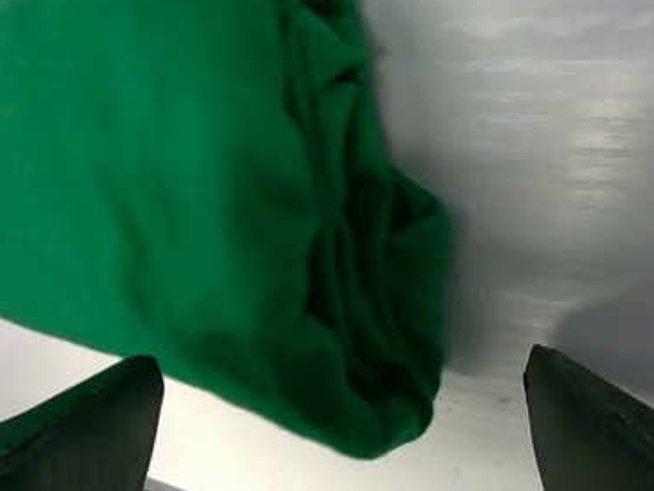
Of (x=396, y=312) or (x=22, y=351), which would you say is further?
(x=22, y=351)

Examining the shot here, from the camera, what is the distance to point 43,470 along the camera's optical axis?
3.76 inches

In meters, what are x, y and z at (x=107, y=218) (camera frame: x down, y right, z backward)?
(-0.005, -0.045, -0.147)

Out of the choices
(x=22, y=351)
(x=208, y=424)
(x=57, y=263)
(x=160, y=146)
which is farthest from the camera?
(x=22, y=351)

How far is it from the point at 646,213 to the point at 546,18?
0.04 metres

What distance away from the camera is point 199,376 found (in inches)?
5.70

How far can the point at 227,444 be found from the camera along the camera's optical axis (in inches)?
9.78

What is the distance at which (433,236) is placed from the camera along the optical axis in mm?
149

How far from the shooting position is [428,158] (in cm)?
15.2

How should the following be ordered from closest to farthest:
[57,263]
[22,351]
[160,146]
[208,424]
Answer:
1. [160,146]
2. [57,263]
3. [208,424]
4. [22,351]

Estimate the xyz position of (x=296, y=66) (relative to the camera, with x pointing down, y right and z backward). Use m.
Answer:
(-0.033, -0.005, -0.132)

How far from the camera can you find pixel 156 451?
281 mm

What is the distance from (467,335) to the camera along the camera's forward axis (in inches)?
6.54

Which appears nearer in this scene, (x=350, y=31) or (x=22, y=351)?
(x=350, y=31)

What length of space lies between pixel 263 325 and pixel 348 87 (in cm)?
4.9

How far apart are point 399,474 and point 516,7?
13.5 centimetres

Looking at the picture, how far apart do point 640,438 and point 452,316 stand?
0.08 m

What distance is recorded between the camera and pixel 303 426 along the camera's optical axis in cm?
14.0

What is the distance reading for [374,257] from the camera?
0.14 metres

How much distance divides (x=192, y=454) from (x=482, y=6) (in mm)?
200

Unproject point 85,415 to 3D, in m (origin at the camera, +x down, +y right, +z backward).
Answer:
(0.027, -0.038, -0.110)

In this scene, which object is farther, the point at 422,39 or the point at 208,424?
the point at 208,424
